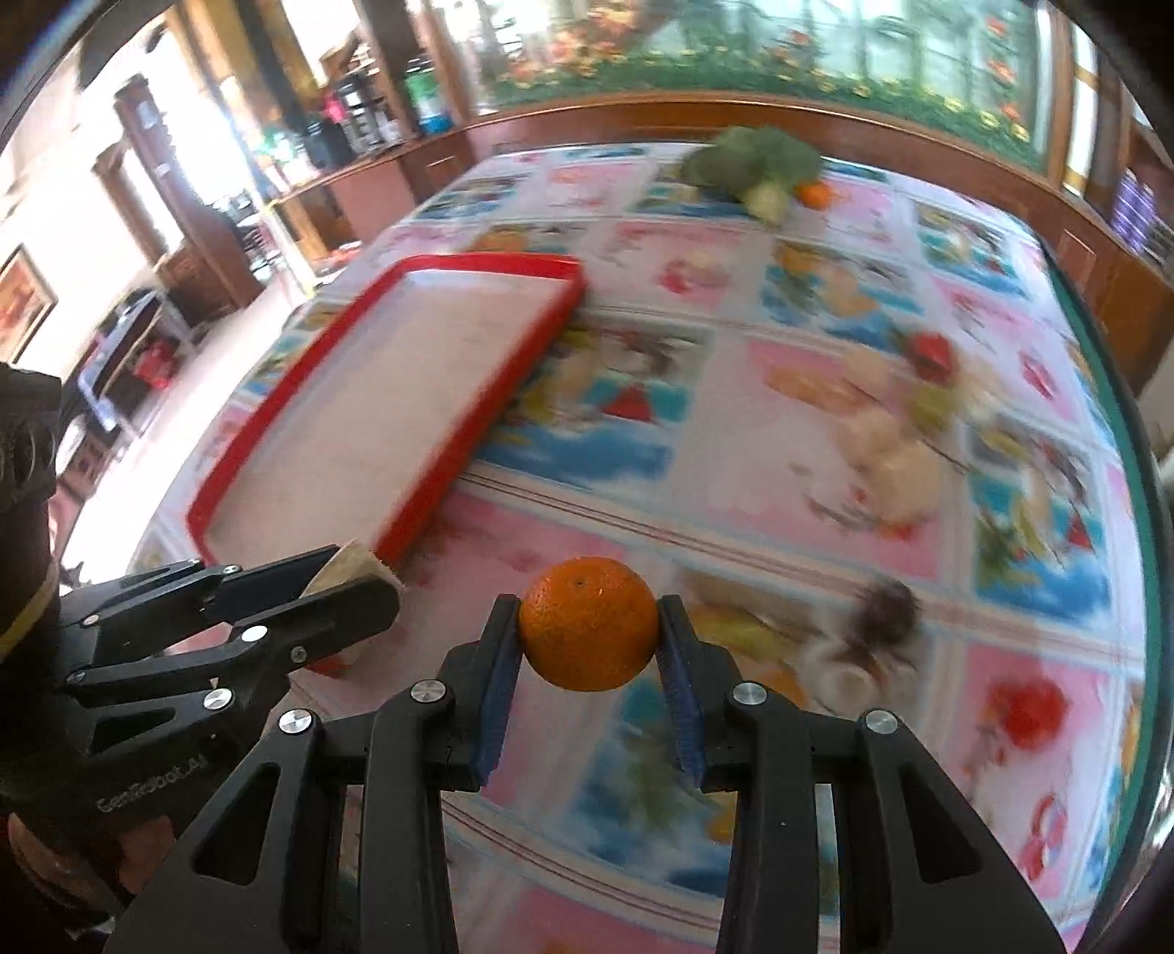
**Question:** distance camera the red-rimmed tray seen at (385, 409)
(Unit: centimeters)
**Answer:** 27.7 cm

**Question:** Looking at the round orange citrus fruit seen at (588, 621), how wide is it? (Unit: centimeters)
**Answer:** 3.5 cm

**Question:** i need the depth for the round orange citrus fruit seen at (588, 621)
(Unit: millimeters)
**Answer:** 103 mm

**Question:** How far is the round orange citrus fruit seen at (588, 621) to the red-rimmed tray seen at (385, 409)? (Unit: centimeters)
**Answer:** 23.4 cm

